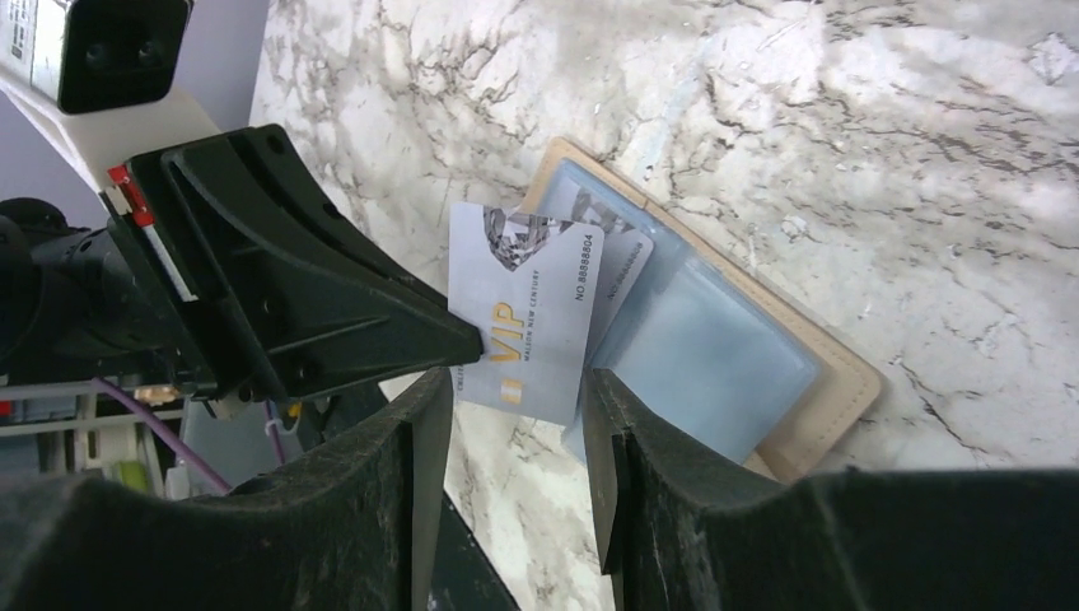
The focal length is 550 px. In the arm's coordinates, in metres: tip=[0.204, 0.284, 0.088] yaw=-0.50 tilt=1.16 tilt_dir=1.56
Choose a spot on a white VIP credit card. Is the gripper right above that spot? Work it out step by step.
White VIP credit card: pixel (526, 257)
Spot straight below the gripper: (662, 368)
Offset right in the picture ≈ -0.028 m
Offset up in the picture ≈ 0.038 m
Picture right, in the arm's axes = (cos(yaw), sin(yaw)) = (cos(-0.50), sin(-0.50)) = (0.878, -0.479)
Picture up, in the arm's axes = (-sin(yaw), cos(yaw)) = (0.479, 0.878)
Move = offset right × picture right + offset up × picture up = -0.028 × (0.878, -0.479) + 0.038 × (0.479, 0.878) = (-0.006, 0.047) m
New position = tip + move = (0.204, 0.284) + (-0.006, 0.047) = (0.198, 0.331) m
Length of the move = √((-0.006)² + 0.047²) = 0.047 m
Lined up (within 0.02 m)? 0.047 ≥ 0.02, so no
